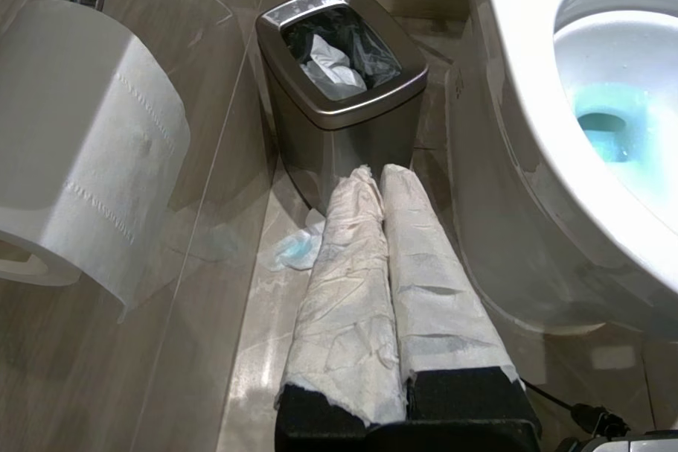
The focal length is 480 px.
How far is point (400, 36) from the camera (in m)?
0.67
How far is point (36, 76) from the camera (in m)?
0.19
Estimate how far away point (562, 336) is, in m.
0.74
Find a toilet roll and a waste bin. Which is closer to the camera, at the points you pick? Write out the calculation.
Toilet roll: at (44, 170), depth ~ 18.3 cm
Waste bin: at (345, 129), depth ~ 62.4 cm
Compare the depths: 18.3 < 62.4
Closer: toilet roll
